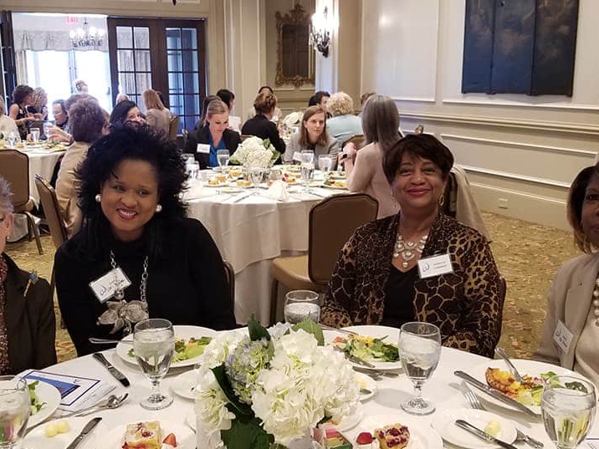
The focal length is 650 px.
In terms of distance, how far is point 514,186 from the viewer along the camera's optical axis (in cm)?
729

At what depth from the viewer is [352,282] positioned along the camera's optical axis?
7.65 ft

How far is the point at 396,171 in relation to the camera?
229 centimetres

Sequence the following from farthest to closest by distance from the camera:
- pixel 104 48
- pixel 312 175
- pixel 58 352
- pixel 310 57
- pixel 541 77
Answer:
pixel 104 48, pixel 310 57, pixel 541 77, pixel 312 175, pixel 58 352

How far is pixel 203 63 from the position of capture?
11.8m

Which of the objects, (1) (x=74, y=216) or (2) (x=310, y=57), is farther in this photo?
(2) (x=310, y=57)

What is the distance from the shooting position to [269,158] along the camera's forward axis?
4.66 metres

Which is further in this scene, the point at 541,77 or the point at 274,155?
the point at 541,77

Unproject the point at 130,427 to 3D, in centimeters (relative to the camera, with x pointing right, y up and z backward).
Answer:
(-34, -41, -130)

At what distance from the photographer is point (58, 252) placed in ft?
6.98

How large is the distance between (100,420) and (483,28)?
6.88 metres

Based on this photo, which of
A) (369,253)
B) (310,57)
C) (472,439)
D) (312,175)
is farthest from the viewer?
(310,57)

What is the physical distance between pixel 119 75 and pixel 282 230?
27.8 ft

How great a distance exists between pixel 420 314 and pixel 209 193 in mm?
2335

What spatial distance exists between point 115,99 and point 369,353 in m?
10.6

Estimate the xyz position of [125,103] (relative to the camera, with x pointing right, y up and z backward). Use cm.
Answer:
(-165, 115, -611)

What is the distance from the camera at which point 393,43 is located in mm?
8859

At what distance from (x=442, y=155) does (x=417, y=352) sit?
106 cm

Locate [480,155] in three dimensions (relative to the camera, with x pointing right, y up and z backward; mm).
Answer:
(2162, 829, -7723)

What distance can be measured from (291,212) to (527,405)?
272 centimetres

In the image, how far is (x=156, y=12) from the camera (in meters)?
11.3

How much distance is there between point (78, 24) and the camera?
14.1 metres

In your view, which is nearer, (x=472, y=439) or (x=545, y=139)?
(x=472, y=439)
